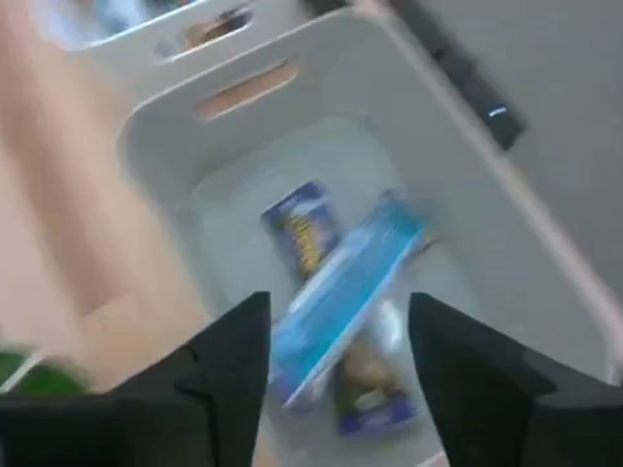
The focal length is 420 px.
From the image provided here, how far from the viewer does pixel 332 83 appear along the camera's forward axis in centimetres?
23.8

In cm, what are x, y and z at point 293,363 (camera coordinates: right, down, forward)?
(-0.9, 6.5, 20.9)

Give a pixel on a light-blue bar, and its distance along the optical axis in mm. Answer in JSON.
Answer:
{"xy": [344, 305], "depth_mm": 219}

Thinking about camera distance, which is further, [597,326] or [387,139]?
[387,139]

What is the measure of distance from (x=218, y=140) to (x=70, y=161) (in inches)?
4.36

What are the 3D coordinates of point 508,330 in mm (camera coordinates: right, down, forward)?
(107, 53, 232)

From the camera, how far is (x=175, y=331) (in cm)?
24.7

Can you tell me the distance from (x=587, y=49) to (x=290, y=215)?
0.255 metres

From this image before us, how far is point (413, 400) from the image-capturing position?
23.6 cm

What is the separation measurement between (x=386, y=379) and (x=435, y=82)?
15.7cm

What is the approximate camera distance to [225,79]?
0.199 meters

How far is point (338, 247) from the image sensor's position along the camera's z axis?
0.241 meters

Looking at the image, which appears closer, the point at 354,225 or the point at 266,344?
the point at 266,344

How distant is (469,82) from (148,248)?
245mm

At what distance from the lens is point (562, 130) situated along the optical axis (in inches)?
11.47

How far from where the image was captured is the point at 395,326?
0.257 meters

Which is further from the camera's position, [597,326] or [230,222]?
[230,222]

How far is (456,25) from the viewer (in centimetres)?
31.4
